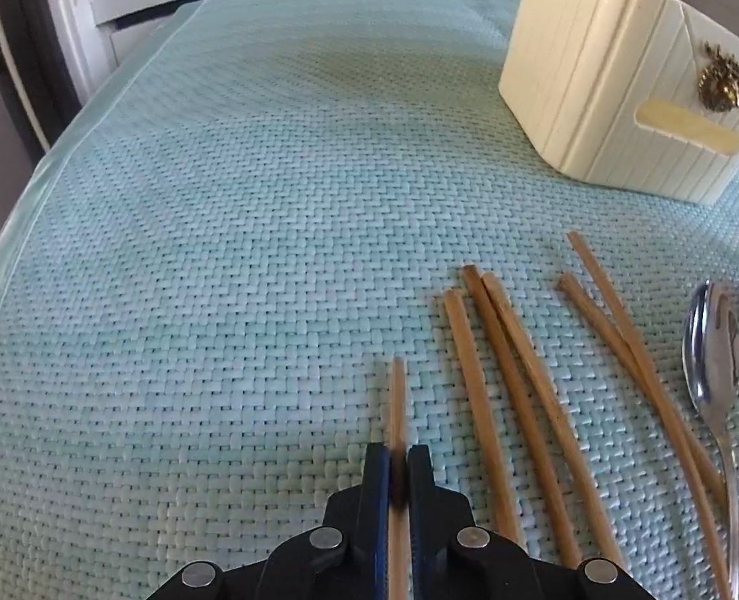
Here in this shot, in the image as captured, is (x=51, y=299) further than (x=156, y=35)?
No

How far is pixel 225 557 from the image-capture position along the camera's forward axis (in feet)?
0.338

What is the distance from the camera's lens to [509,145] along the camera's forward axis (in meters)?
0.226

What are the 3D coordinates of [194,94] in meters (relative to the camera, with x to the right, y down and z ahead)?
(-0.130, -0.156, 0.260)

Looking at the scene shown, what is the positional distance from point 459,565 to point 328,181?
6.98 inches

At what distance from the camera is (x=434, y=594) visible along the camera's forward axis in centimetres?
5.6

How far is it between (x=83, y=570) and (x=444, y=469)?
134 mm

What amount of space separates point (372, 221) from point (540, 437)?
0.114m

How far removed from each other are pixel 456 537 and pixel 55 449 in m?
0.149

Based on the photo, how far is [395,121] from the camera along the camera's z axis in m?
0.232

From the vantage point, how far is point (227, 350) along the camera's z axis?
14.4 centimetres

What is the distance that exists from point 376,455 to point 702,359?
14.1cm

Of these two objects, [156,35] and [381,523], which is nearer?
[381,523]

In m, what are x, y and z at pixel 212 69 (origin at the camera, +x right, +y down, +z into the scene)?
(-0.131, -0.195, 0.286)

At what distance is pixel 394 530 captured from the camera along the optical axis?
107 mm

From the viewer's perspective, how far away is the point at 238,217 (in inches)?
7.19

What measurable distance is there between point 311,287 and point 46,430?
4.96 inches

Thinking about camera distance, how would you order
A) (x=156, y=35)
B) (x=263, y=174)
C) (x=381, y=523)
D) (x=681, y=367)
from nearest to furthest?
1. (x=381, y=523)
2. (x=681, y=367)
3. (x=263, y=174)
4. (x=156, y=35)

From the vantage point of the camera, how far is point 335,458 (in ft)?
0.405

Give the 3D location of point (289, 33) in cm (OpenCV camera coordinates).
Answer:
(-8.0, -26.0, 33.2)

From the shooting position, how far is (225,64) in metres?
0.291

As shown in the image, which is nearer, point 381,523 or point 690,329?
point 381,523

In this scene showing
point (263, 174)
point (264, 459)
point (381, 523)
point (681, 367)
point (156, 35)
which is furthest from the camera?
point (156, 35)
